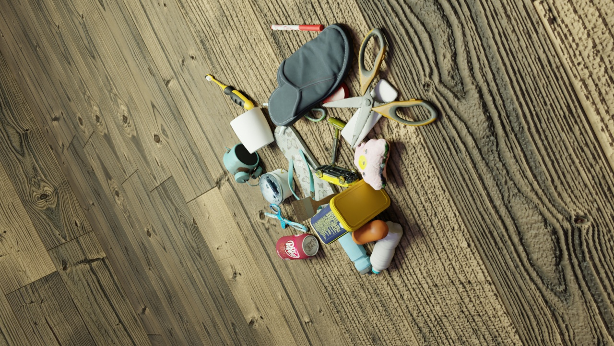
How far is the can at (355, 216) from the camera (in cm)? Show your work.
Edges: (315, 233), (383, 189)
True span across the line of sight ≈ 16.5 cm
Span in the image = √((383 − 315)² + (233 − 189)²) = 81 px
Focal length ≈ 440 px
Depth = focal length × true span / span in the image = 440 × 16.5 / 81 = 89.6 cm
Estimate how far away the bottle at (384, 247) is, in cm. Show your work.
Edges: (396, 223), (374, 273)
True span across the line of sight ≈ 11.5 cm
Span in the image = √((396 − 374)² + (273 − 223)²) = 55 px
Depth = focal length × true span / span in the image = 440 × 11.5 / 55 = 92.0 cm
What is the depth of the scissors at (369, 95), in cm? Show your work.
Edges: (368, 32), (430, 123)
True span across the line of sight ≈ 19.9 cm
Span in the image = √((430 − 368)² + (123 − 32)²) = 110 px
Depth = focal length × true span / span in the image = 440 × 19.9 / 110 = 79.6 cm
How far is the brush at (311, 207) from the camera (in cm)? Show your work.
Edges: (293, 208), (336, 194)
True span across the line of sight ≈ 9.8 cm
Span in the image = √((336 − 293)² + (208 − 194)²) = 45 px
Depth = focal length × true span / span in the image = 440 × 9.8 / 45 = 95.8 cm
